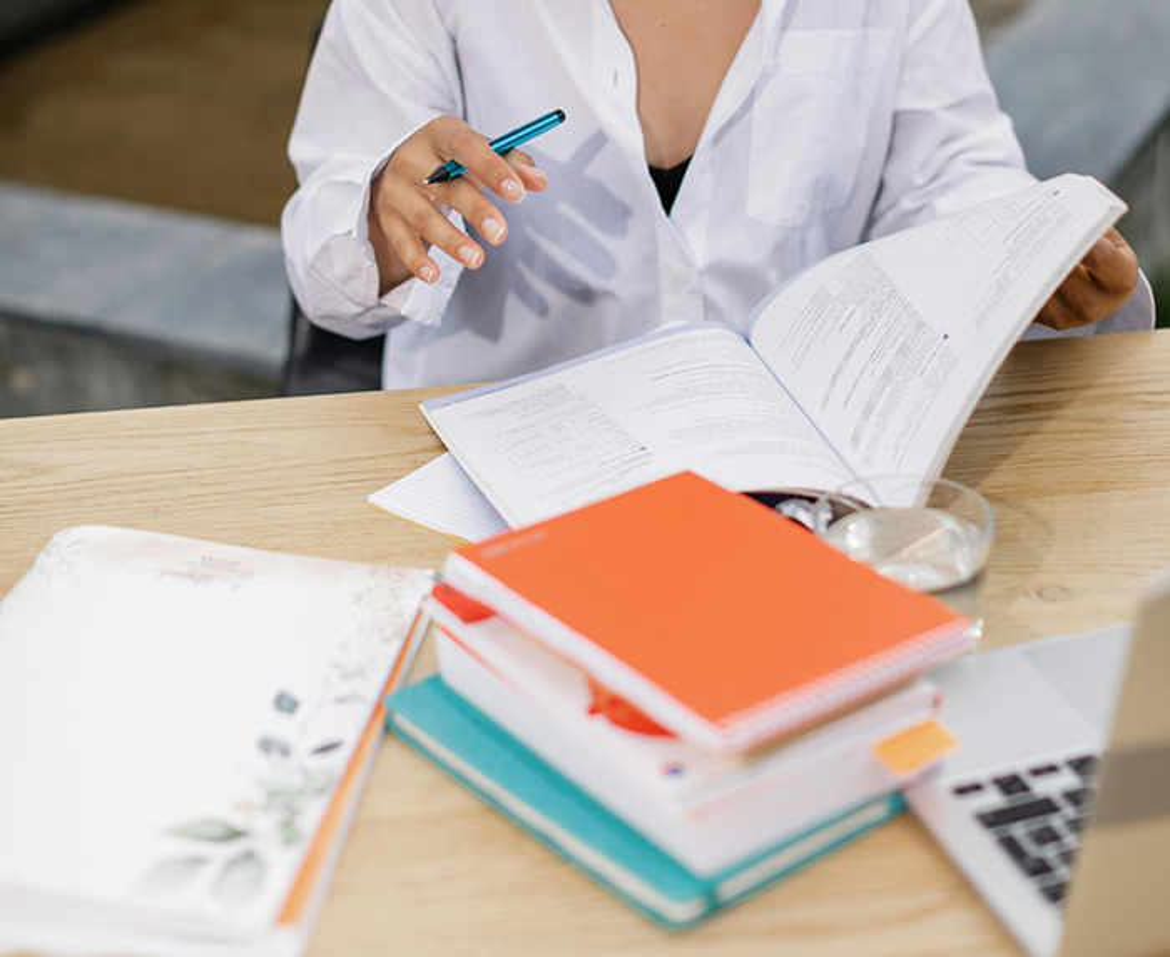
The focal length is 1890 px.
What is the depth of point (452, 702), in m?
0.907
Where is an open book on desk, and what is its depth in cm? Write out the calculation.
Location: (793, 371)
Endpoints: (477, 481), (1124, 211)
Span in pixels = √((1124 − 477)² + (481 − 211)²) = 701 px
Real span ≈ 40.3 cm
Depth = focal length × real span ÷ span in pixels = 1890 × 40.3 ÷ 701 = 108.7 cm
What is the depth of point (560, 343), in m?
1.498
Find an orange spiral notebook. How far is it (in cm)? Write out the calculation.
Location: (709, 608)
Endpoints: (448, 558), (965, 648)
Span in pixels = √((965 − 448)² + (648 − 558)²) = 525 px
Real span ≈ 23.9 cm
Depth = focal length × real span ÷ span in pixels = 1890 × 23.9 ÷ 525 = 86.0 cm
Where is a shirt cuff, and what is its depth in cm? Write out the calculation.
Location: (365, 278)
Endpoints: (341, 217), (420, 324)
Span in pixels = √((420 − 341)² + (324 − 217)²) = 133 px
Real span ≈ 9.4 cm
Depth = focal length × real span ÷ span in pixels = 1890 × 9.4 ÷ 133 = 133.6 cm
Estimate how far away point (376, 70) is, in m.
1.398
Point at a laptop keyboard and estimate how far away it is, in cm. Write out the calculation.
Location: (1035, 817)
Endpoints: (1017, 770), (1063, 902)
Span in pixels = √((1063 − 1017)² + (902 − 770)²) = 140 px
Real span ≈ 6.1 cm
Depth = focal length × real span ÷ span in pixels = 1890 × 6.1 ÷ 140 = 82.3 cm
